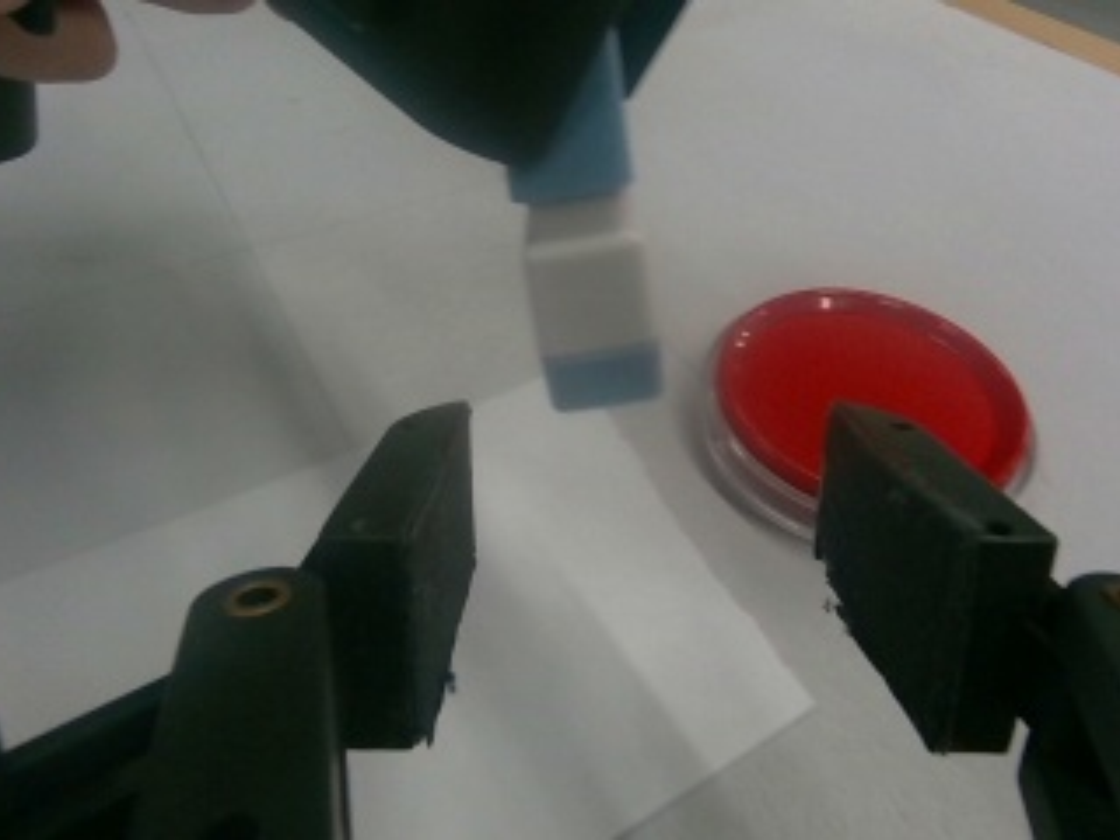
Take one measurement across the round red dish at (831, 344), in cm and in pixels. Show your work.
Actual size ≈ 7.5 cm
Edges: (719, 397), (1013, 381)
Apparent size = sqrt((1013 - 719)^2 + (397 - 381)^2) = 294 px
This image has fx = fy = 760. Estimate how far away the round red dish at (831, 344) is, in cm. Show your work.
Distance from the camera = focal length * actual size / apparent size = 760 * 7.5 / 294 = 19.4 cm
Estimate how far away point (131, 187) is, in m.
0.264
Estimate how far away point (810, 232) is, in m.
0.260
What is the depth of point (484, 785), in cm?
13.6
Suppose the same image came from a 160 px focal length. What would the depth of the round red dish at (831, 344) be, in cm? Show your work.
Distance from the camera = focal length * actual size / apparent size = 160 * 7.5 / 294 = 4.1 cm
